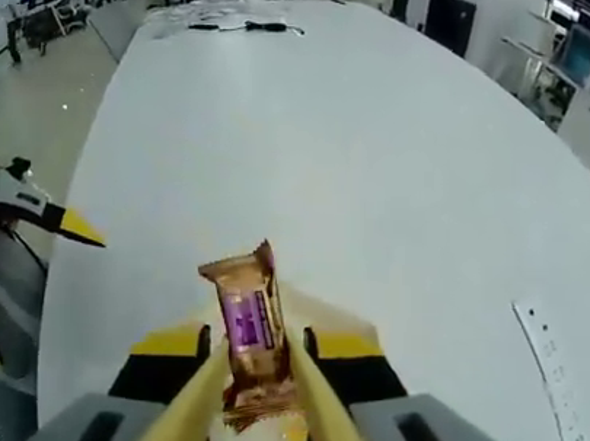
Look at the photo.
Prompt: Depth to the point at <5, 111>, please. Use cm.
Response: 206 cm or so.

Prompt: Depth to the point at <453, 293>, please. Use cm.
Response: 34 cm or so.

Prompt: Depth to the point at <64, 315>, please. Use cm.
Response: 27 cm or so.

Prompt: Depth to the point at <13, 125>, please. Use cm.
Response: 189 cm or so.

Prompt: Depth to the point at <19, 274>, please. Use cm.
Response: 27 cm or so.

